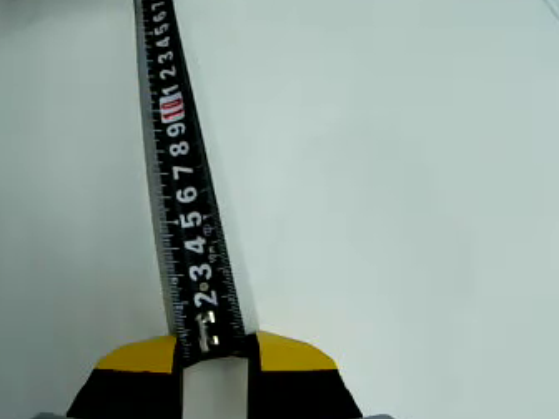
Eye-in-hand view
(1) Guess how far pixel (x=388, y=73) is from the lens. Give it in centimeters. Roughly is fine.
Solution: about 18 centimeters
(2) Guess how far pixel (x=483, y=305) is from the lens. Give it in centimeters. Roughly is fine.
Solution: about 15 centimeters
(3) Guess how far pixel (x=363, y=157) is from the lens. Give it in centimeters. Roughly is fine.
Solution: about 16 centimeters
